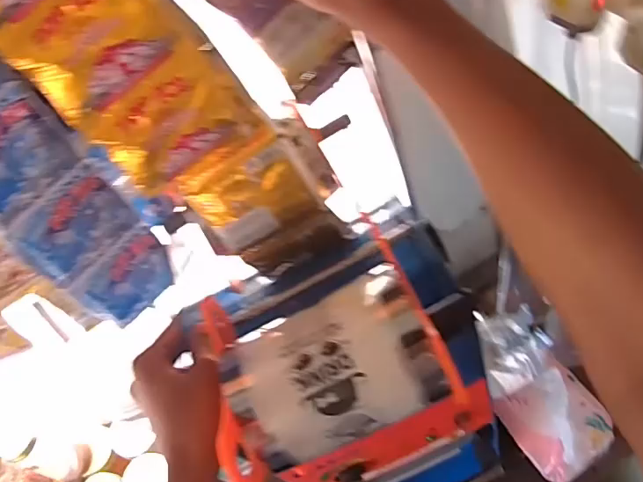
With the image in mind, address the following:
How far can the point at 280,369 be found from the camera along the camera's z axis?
0.326m

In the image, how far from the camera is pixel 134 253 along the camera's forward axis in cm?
46.4

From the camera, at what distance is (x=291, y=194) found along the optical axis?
1.459 ft

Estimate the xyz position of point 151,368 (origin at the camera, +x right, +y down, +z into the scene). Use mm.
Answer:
(-122, 93, 373)

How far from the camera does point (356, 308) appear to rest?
0.333 metres

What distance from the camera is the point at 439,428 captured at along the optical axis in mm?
467

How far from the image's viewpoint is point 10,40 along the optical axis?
0.278 m

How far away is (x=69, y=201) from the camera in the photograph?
1.266ft

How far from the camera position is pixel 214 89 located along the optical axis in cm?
36.1

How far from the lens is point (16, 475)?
72.2 centimetres
